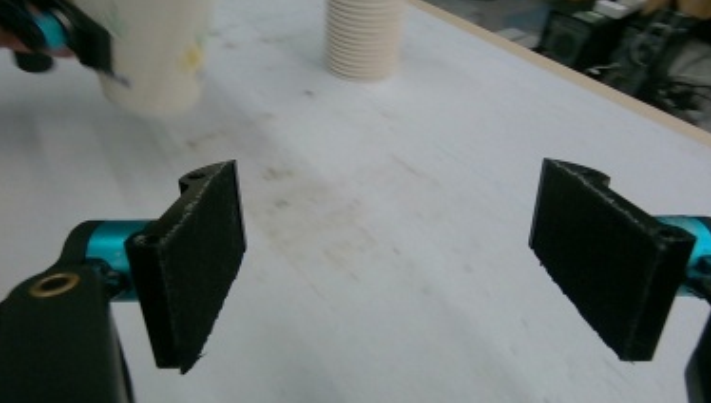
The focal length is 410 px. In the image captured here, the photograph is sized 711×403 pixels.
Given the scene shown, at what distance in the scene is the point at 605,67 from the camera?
4.946 ft

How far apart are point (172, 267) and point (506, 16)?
2.805m

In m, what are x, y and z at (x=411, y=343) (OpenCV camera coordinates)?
(0.029, 0.074, 0.213)

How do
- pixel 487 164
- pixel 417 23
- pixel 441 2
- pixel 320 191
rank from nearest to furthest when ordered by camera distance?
pixel 320 191, pixel 487 164, pixel 417 23, pixel 441 2

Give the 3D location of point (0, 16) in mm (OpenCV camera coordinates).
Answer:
(-163, -85, 190)

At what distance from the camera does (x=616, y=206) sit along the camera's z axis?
0.082 m

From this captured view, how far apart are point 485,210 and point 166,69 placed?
217mm

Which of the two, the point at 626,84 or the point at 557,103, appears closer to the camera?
the point at 557,103

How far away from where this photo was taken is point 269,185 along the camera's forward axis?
290 millimetres

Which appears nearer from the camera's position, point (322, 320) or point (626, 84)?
point (322, 320)

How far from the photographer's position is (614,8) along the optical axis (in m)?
1.403

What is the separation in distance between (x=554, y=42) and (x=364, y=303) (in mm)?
1606

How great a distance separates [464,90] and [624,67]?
4.636 feet

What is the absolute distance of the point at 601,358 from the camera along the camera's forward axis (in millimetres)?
214

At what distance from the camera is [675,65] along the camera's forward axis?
162.5cm

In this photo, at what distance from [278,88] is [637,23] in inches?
61.63

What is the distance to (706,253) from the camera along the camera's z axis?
7.8 cm

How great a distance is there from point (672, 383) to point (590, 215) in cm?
18.6

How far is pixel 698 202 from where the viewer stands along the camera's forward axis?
1.016ft

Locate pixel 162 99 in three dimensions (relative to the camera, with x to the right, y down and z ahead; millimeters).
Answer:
(-108, -57, 232)

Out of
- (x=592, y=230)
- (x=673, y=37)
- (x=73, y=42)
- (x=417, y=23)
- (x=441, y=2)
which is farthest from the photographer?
(x=441, y=2)

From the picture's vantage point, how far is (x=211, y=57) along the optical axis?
0.419 meters

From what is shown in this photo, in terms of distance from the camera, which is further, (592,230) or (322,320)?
(322,320)
